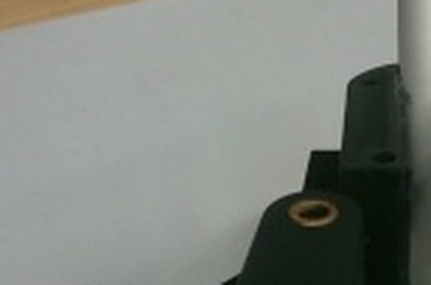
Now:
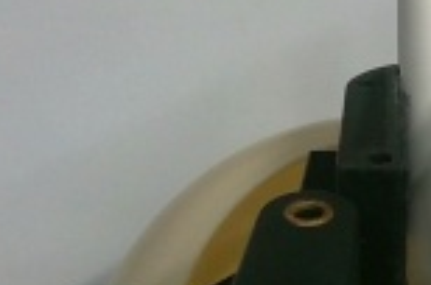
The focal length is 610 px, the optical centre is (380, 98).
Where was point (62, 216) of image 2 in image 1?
[279, 156]
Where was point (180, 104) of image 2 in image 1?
hidden
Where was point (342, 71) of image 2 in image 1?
out of view
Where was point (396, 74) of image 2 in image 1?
on the gripper
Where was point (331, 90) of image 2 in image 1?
out of view
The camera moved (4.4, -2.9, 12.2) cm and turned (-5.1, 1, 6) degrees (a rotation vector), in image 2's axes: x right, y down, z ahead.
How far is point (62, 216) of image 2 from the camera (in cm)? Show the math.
In image 1: (279, 156)
Lens distortion: small
With the camera's turn undone = (279, 156) rotated by (5.1, -1, -6) degrees = (272, 112)
Shift in x = 272 - 62 = 210 px
Pixels from centre = 272 - 380 = -108 px
Depth = (focal length * move right - pixels from centre * move ahead) / shift = (610 * 4.4 - (-108) * 12.2) / 210 = (2684 - (-1317.6)) / 210 = 4001.6 / 210 = 19.1 cm
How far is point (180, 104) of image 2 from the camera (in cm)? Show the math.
In image 1: hidden, so can't triangulate
Depth by eye: about 22.9 cm
